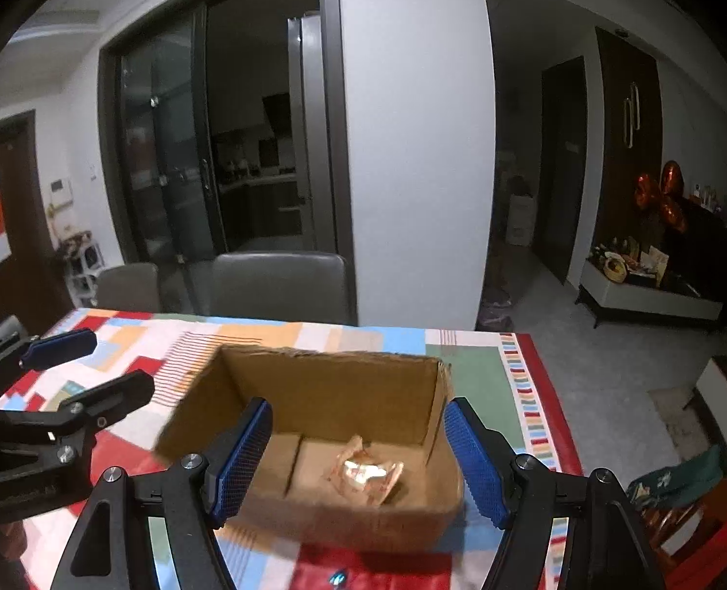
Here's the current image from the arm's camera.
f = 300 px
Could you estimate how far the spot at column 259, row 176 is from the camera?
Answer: 3308 millimetres
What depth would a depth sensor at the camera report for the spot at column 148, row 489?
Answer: 56 millimetres
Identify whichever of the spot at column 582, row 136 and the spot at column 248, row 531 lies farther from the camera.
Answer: the spot at column 582, row 136
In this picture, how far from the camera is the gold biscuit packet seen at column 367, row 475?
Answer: 269 millimetres
